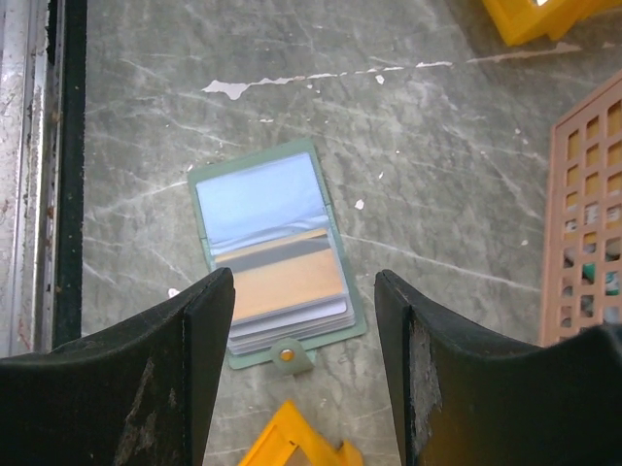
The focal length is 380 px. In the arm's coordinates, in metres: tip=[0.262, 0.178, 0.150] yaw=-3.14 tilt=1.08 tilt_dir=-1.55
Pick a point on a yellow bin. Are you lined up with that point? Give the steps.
Yellow bin: at (521, 19)
Where the gripper would land if lowered vertically: (318, 288)
Gap right in the image ≈ 0.154 m
Gap up in the image ≈ 0.203 m
Image right, in the arm's axes = (cos(yaw), sin(yaw)) = (cos(-3.14), sin(-3.14)) = (-1.000, -0.002)
Image up, in the arm's axes = (-sin(yaw), cos(yaw)) = (0.002, -1.000)
Move = gap right × image right + gap up × image up = 0.154 × (-1.000, -0.002) + 0.203 × (0.002, -1.000) = (-0.154, -0.203) m
New position = tip + move = (0.262, 0.178) + (-0.154, -0.203) = (0.108, -0.025) m
Length of the move = √((-0.154)² + (-0.203)²) = 0.255 m
Lined up (within 0.02 m)? 0.255 ≥ 0.02, so no
